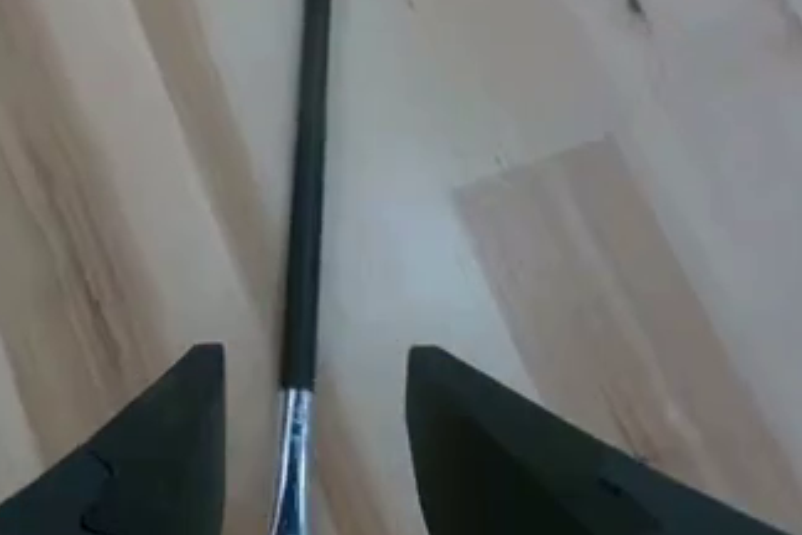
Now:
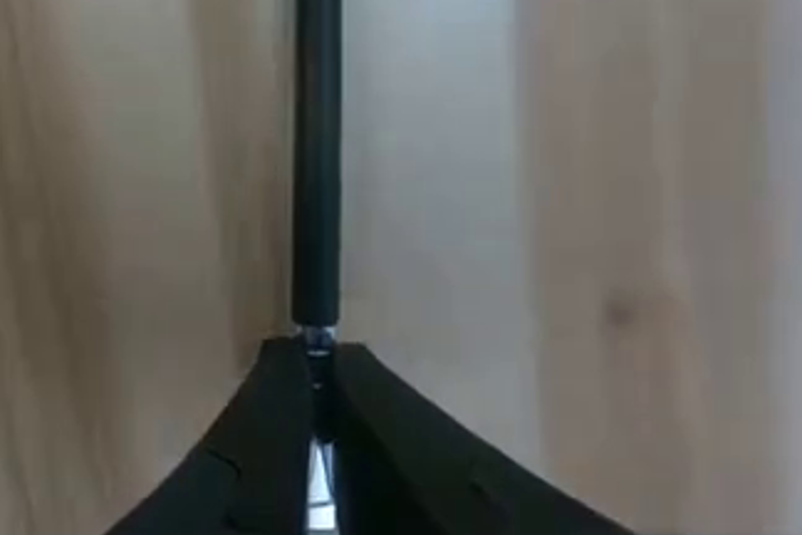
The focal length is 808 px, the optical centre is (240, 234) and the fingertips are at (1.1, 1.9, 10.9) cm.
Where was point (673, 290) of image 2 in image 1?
[683, 429]
